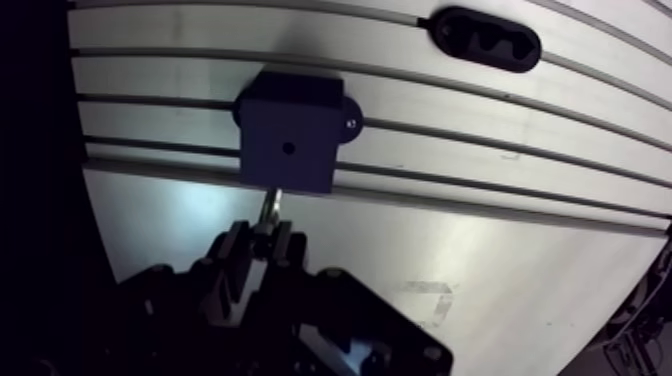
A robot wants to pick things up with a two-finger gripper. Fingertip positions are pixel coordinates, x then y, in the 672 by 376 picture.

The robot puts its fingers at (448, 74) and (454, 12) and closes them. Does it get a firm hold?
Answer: No

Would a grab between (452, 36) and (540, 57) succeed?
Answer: Yes

